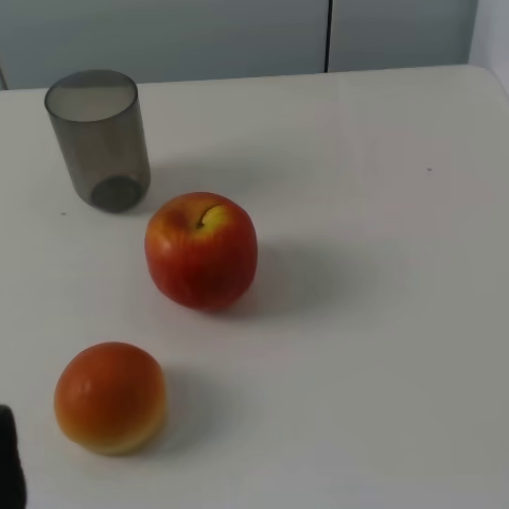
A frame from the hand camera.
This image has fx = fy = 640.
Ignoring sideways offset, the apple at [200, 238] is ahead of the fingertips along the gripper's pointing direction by 0.288 metres.
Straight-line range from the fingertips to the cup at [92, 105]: 0.434 metres.
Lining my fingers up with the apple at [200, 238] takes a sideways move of 0.032 metres to the left.
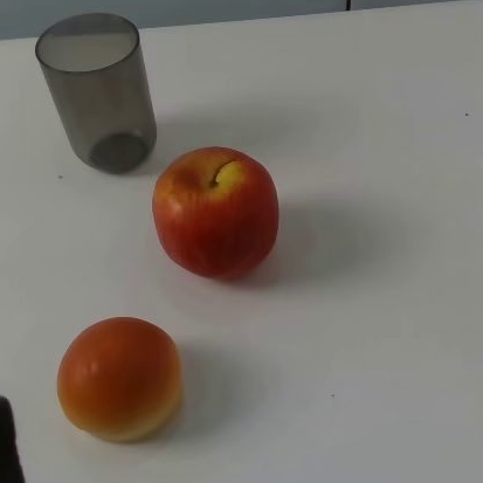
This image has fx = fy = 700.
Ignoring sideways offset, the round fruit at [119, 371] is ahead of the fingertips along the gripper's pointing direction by 0.206 metres.
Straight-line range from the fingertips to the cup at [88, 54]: 0.431 metres.
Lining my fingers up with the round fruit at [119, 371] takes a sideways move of 0.078 metres to the left.
